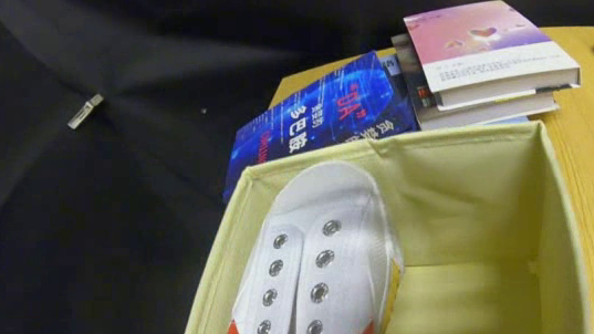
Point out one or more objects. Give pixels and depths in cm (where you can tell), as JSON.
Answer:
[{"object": "open storage box", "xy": [553, 283]}, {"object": "blue book", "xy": [325, 111], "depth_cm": 46.0}, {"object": "white canvas shoe", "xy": [309, 294]}]

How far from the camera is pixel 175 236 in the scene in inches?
35.02

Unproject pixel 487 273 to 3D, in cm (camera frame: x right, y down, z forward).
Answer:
(15.9, 9.7, 26.1)

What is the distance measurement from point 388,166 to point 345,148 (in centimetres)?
3.0

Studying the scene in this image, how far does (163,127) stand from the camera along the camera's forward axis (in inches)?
35.37

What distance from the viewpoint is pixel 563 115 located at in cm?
35.0

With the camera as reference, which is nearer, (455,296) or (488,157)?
(488,157)

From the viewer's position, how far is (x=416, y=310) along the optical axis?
0.270 metres

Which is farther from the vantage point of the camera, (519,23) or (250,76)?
(250,76)

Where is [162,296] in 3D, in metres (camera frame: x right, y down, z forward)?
(-0.339, 0.338, 0.789)

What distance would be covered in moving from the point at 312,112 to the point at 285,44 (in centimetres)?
34.2

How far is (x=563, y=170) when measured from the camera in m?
0.301

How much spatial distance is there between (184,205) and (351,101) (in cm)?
66.3

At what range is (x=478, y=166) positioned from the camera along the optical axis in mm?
199

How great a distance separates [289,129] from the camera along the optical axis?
49.3cm

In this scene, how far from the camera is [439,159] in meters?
0.207

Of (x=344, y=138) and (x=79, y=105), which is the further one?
(x=79, y=105)

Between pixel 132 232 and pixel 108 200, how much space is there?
10.5cm
